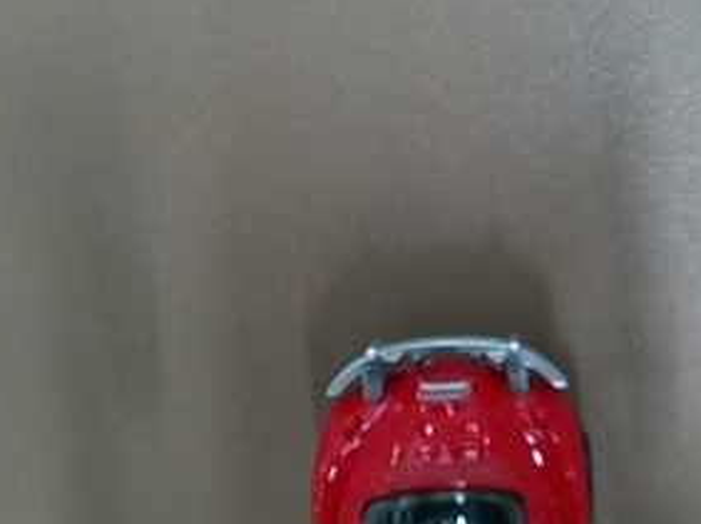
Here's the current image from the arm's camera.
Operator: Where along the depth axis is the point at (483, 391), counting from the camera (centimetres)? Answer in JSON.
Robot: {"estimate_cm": 14.8}
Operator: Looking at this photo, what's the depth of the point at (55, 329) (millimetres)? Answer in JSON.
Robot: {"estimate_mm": 180}
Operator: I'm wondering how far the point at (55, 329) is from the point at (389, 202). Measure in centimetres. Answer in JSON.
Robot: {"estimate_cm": 6.4}
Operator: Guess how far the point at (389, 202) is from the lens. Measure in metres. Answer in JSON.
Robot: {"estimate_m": 0.168}
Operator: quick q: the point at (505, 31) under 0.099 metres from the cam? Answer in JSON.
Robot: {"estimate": false}
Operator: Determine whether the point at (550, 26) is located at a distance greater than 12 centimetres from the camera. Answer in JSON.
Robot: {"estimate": true}
